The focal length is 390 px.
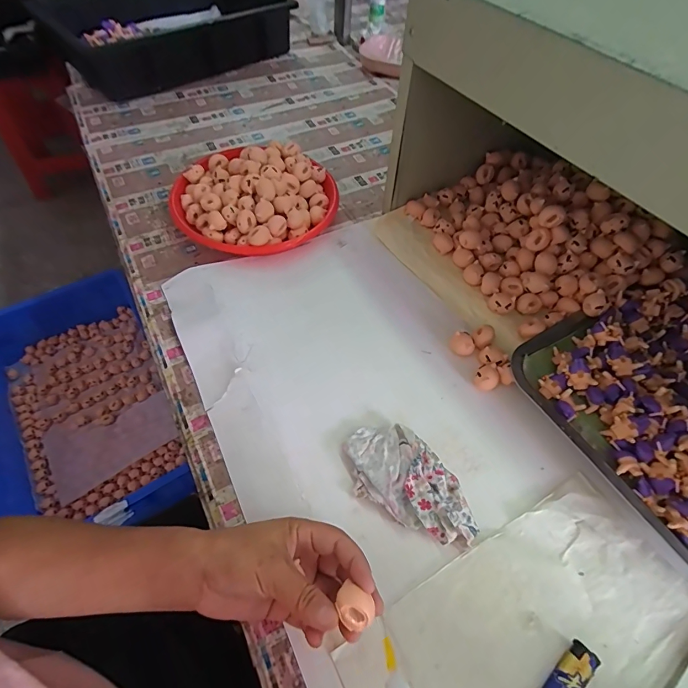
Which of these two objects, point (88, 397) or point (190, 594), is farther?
point (88, 397)

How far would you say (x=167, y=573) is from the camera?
28.8 centimetres

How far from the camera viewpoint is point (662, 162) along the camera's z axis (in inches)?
18.10

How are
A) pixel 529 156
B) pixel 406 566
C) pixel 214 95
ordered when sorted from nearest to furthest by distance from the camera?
1. pixel 406 566
2. pixel 529 156
3. pixel 214 95

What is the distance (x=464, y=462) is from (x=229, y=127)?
694 millimetres

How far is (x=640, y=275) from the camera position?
48.2 centimetres

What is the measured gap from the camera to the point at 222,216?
0.527 meters

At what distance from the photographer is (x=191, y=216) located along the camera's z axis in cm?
55.3

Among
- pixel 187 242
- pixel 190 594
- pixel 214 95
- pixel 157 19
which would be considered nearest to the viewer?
pixel 190 594

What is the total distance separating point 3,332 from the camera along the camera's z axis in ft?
3.328

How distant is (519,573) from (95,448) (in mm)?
932

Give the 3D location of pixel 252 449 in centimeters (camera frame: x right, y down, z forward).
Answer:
(-9.1, 10.5, 38.9)

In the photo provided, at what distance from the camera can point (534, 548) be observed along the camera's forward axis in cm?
35.0

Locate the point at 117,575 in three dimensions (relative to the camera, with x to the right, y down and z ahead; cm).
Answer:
(-16.9, 17.2, 29.1)

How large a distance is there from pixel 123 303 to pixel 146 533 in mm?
983

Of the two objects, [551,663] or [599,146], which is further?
[599,146]

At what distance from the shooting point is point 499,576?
336mm

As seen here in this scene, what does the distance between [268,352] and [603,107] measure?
452 mm

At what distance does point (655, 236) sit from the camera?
480mm

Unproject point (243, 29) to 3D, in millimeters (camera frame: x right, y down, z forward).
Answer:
(-202, -630, 782)

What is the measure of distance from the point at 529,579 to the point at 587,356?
0.240 m

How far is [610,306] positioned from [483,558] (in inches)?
12.36
